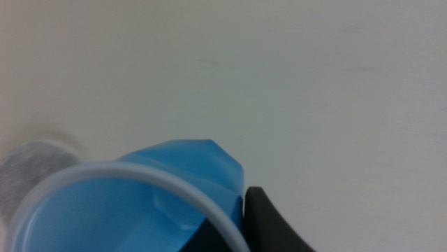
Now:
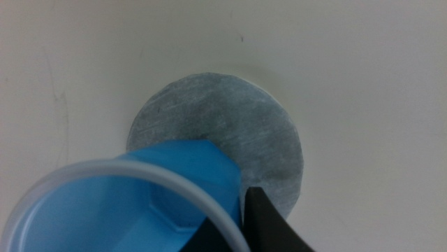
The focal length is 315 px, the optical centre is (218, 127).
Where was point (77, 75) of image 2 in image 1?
out of view
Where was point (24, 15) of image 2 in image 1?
out of view
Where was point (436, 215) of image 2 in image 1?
hidden
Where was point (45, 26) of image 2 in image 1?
out of view
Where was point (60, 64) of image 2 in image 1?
out of view
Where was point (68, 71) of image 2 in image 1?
out of view
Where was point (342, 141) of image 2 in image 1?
hidden
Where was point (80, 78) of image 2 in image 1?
out of view
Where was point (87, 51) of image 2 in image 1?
out of view
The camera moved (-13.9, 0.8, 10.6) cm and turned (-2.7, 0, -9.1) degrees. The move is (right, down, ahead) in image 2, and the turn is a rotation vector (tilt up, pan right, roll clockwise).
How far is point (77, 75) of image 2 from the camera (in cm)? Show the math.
Match in image 1: out of view, so can't triangulate
Depth by eye ≈ 16.0 cm
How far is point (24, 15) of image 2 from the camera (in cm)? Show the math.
Match in image 1: out of view, so can't triangulate
Depth by eye ≈ 16.3 cm
